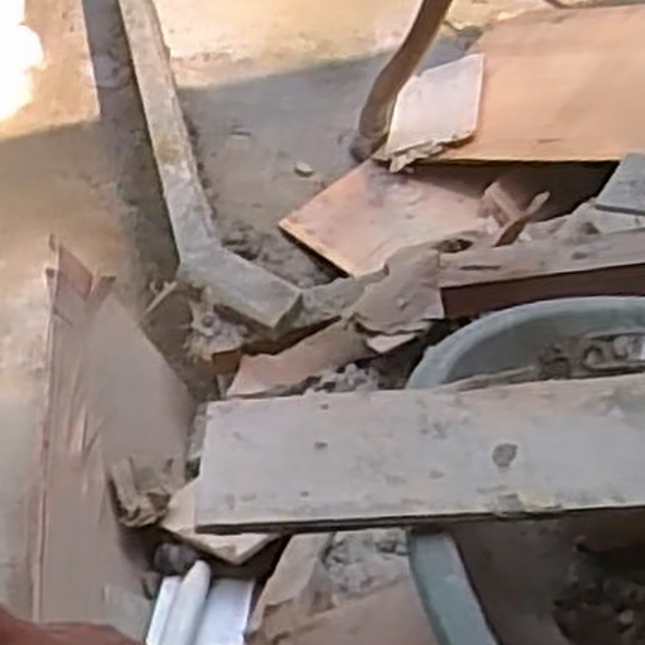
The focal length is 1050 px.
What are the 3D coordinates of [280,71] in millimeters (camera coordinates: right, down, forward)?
(-75, -450, 1849)

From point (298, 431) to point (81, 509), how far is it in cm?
36.2

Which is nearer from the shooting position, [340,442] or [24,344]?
[340,442]

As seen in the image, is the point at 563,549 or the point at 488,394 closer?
the point at 488,394

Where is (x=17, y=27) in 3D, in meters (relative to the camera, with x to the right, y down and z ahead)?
(-0.594, -0.572, 1.968)

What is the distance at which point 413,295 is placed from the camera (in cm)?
109.2

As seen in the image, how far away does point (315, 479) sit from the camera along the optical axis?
2.002ft

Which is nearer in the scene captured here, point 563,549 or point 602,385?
point 602,385

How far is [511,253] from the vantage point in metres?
1.03

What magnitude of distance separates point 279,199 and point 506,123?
369 millimetres

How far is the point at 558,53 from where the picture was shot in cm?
172.5

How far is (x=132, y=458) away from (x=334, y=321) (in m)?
0.28

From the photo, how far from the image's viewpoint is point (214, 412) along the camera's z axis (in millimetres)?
669

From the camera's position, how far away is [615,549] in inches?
28.83

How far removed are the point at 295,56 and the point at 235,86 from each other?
133 millimetres

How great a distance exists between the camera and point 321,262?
5.167ft

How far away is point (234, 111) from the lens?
1.80 m

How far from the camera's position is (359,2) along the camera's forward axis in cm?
191.2

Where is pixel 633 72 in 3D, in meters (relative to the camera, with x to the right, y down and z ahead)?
(0.470, -0.380, 1.598)

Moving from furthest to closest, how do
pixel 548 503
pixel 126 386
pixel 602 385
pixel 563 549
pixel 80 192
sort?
pixel 80 192
pixel 126 386
pixel 563 549
pixel 602 385
pixel 548 503

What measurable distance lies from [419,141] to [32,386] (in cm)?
68.2

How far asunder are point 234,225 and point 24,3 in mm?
799

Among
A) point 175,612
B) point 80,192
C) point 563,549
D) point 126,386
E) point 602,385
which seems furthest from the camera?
point 80,192
